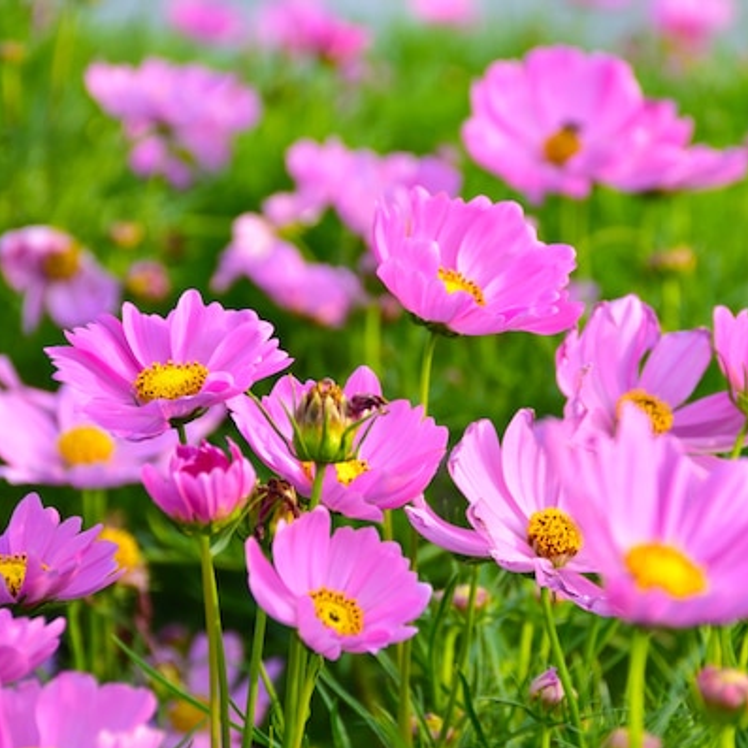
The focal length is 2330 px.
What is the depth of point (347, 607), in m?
0.528
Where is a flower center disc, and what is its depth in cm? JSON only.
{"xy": [666, 571], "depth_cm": 46.5}
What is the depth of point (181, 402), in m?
0.537
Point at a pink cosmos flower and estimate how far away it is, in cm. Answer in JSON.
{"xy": [690, 534], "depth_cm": 47.5}
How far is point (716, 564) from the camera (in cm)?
47.5
